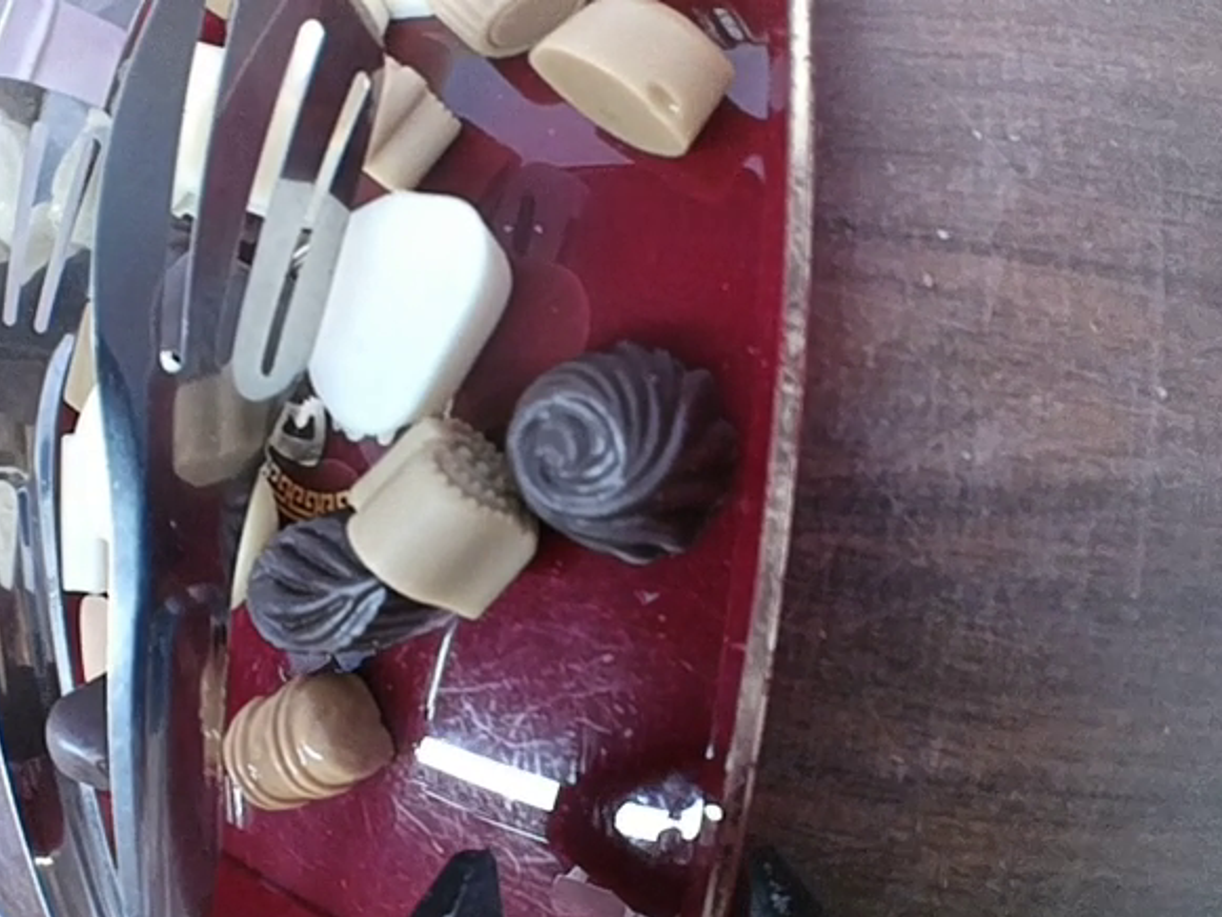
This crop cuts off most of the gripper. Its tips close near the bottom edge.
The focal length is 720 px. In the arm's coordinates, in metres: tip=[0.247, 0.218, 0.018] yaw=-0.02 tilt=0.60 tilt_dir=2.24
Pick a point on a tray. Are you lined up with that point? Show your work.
Tray: at (577, 730)
Where the gripper would land if it went straight down: (634, 861)
Gap right in the image ≈ -0.008 m
Gap up in the image ≈ 0.020 m
Image right, in the arm's axes = (cos(yaw), sin(yaw)) = (cos(-0.02), sin(-0.02)) = (1.000, -0.020)
Image up, in the arm's axes = (-sin(yaw), cos(yaw)) = (0.020, 1.000)
Move = gap right * image right + gap up * image up = -0.008 * (1.000, -0.020) + 0.020 * (0.020, 1.000) = (-0.008, 0.020) m
Target = tip + move = (0.247, 0.218) + (-0.008, 0.020) = (0.239, 0.238) m
Distance to move = sqrt((-0.008)^2 + 0.020^2) = 0.022 m
Lined up (within 0.02 m)? 0.022 >= 0.02, so no
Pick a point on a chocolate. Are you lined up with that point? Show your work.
Chocolate: at (623, 446)
Where the gripper would land if it went straight down: (634, 861)
Gap right in the image ≈ 0.008 m
Gap up in the image ≈ 0.059 m
Image right, in the arm's axes = (cos(yaw), sin(yaw)) = (cos(-0.02), sin(-0.02)) = (1.000, -0.020)
Image up, in the arm's axes = (-sin(yaw), cos(yaw)) = (0.020, 1.000)
Move = gap right * image right + gap up * image up = 0.008 * (1.000, -0.020) + 0.059 * (0.020, 1.000) = (0.009, 0.059) m
Target = tip + move = (0.247, 0.218) + (0.009, 0.059) = (0.256, 0.277) m
Distance to move = sqrt(0.009^2 + 0.059^2) = 0.060 m
Lined up (within 0.02 m)? 0.060 >= 0.02, so no
